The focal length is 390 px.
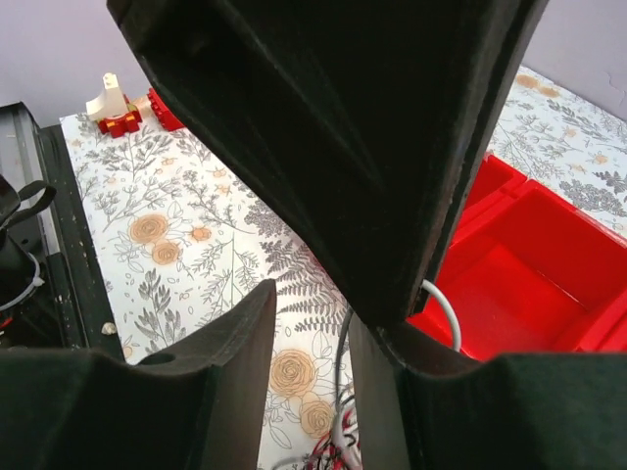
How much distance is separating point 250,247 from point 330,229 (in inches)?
12.33

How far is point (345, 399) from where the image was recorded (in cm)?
29.7

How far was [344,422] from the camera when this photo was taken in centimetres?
28.9

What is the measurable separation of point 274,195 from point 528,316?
1.119 feet

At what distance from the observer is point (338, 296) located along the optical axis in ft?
1.17

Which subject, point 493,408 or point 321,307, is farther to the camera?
point 321,307

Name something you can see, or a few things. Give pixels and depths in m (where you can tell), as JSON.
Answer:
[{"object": "white strand", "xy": [338, 431]}, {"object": "red tray", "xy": [519, 284], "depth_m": 0.366}]

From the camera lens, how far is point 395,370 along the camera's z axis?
0.06 metres

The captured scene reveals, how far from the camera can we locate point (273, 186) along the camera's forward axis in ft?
0.27

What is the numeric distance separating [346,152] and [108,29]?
609 millimetres

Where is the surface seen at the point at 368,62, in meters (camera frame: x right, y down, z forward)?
(0.009, -0.028, 0.060)

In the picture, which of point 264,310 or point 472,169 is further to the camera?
point 264,310

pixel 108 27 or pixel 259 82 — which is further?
pixel 108 27

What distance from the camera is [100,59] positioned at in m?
0.55

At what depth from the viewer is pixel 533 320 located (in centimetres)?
34.2

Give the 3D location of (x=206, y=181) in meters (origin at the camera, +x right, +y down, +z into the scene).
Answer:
(-0.125, -0.067, 0.448)

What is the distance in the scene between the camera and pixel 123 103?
494 millimetres
